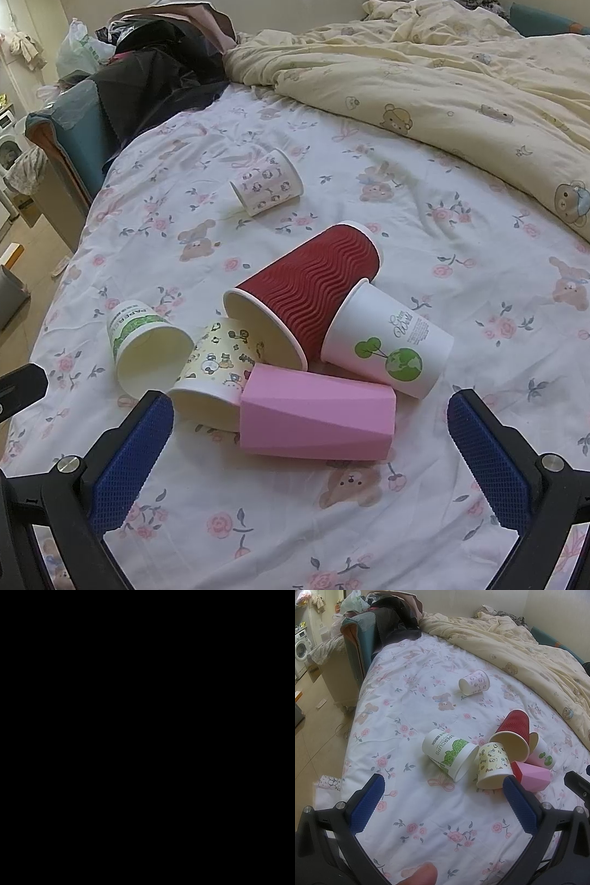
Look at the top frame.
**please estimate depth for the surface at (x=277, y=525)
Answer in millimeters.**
roughly 193 mm

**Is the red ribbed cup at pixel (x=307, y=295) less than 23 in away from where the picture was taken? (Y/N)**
Y

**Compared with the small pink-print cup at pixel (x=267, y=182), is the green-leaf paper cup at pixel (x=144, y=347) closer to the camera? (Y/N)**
Y

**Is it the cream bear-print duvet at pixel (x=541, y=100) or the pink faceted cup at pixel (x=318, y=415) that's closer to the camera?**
the pink faceted cup

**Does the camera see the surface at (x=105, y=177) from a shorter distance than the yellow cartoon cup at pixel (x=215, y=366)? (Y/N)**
N

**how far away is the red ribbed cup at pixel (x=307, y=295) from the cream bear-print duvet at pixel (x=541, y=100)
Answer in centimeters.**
roughly 55.4 cm

